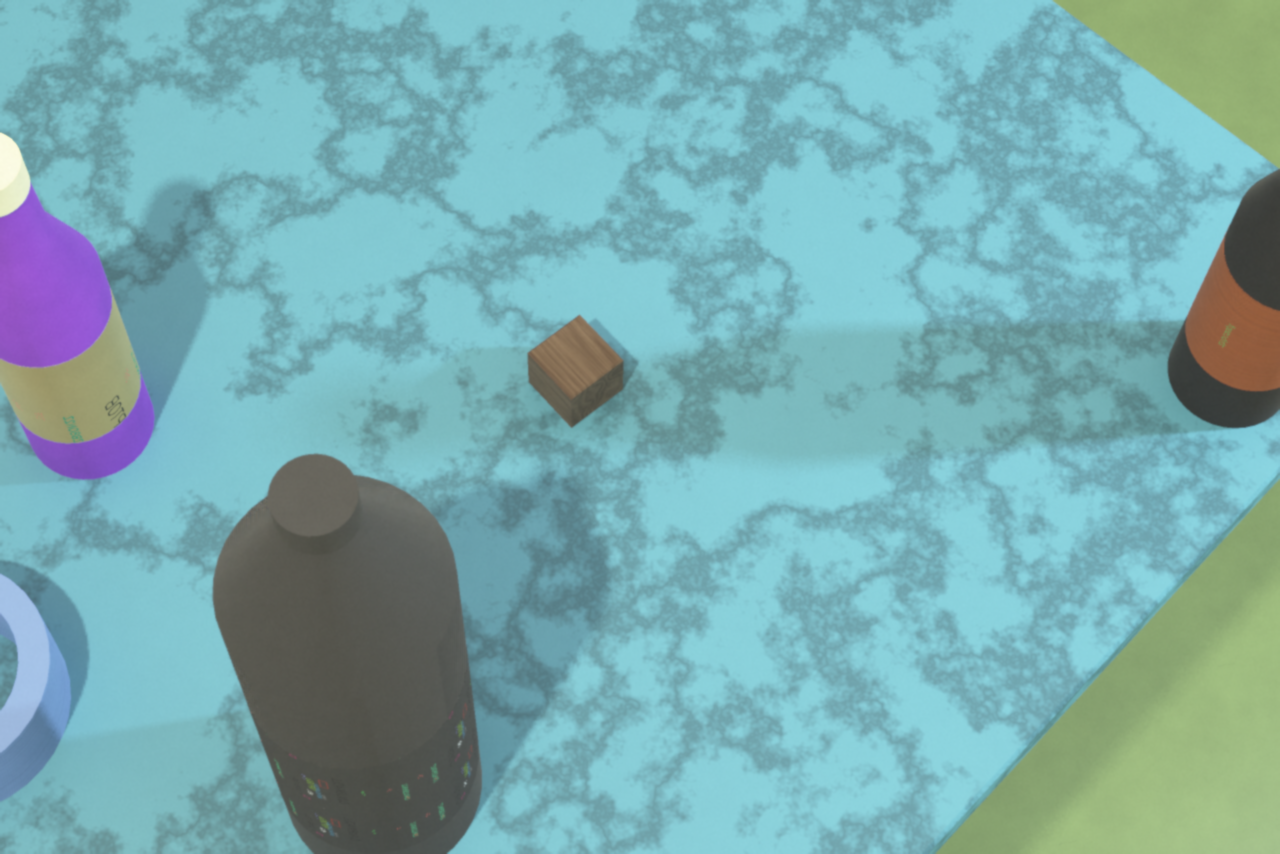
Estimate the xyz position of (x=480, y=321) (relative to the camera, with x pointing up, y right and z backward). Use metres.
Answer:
(0.052, -0.078, -1.174)

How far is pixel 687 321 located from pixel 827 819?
0.259 m

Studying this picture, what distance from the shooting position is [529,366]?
114.2 centimetres

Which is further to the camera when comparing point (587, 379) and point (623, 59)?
point (623, 59)

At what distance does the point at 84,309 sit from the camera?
1013 millimetres

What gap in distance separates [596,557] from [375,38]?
0.314 m

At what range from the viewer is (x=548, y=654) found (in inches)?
43.28

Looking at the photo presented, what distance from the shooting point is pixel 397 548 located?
830mm

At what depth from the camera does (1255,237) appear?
103.4 cm

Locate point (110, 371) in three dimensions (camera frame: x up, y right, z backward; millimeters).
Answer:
(25, -235, -1063)

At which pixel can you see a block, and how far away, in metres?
[575,371], 1.127 metres

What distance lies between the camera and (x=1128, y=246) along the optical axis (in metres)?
1.201

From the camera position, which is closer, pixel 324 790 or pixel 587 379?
pixel 324 790

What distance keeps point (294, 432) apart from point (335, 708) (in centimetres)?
31.6

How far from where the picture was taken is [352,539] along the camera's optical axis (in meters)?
0.803

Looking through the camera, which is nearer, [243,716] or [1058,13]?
[243,716]

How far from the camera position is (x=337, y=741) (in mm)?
883

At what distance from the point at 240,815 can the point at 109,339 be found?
0.715 feet
